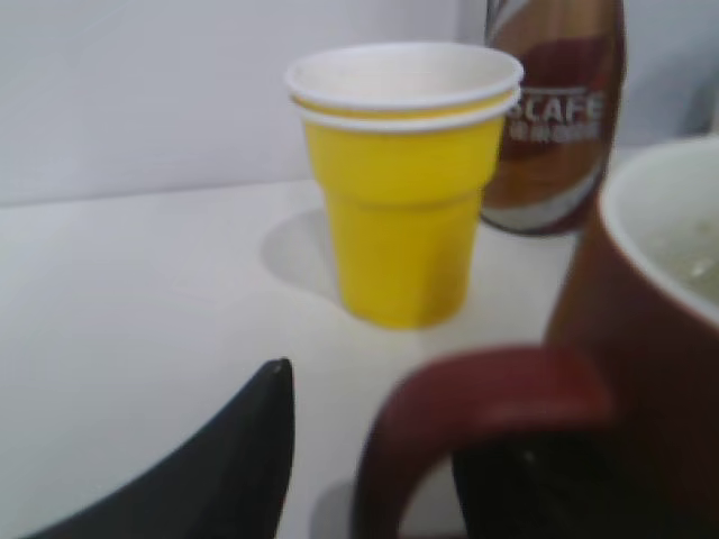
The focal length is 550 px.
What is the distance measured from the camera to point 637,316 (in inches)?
3.03

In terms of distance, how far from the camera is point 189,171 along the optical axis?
29.9 cm

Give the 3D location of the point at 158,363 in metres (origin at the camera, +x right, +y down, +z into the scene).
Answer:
(-0.065, 0.036, 0.179)

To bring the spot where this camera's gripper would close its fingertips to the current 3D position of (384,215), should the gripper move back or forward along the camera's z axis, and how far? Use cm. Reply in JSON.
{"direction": "forward", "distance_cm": 4.2}

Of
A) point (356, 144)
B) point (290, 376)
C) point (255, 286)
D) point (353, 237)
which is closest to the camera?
point (290, 376)

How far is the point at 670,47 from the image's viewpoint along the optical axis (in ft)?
1.01

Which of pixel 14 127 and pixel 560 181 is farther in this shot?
pixel 14 127

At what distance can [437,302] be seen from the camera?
0.18 metres

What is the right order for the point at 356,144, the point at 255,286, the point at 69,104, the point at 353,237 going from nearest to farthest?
the point at 356,144
the point at 353,237
the point at 255,286
the point at 69,104

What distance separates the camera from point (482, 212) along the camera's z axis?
0.826 feet

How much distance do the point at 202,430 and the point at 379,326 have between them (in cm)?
10.7

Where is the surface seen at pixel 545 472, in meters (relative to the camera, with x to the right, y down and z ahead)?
(0.025, 0.030, 0.076)

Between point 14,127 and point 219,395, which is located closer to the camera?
point 219,395

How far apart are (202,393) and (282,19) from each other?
0.19 meters

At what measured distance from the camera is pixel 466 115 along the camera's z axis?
147 millimetres

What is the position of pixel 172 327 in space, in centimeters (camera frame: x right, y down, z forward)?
(-6.6, 2.7, 19.5)

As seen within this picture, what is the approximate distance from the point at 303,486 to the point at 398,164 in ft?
0.28

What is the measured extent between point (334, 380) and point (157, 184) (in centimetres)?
18.1

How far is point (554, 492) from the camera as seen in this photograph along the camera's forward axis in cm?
7.1

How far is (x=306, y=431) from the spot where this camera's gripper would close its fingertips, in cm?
3.9

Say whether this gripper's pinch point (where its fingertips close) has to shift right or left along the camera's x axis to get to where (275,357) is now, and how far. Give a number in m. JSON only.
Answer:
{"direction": "left", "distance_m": 0.030}

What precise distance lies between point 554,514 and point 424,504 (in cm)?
7.3

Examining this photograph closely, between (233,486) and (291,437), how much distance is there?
42 millimetres

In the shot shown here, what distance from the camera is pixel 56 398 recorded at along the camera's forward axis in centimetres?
16.8

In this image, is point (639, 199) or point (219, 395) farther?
point (219, 395)

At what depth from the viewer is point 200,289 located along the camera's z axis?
0.21 m

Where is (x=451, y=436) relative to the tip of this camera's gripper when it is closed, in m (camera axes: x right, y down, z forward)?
(0.011, -0.008, -0.038)
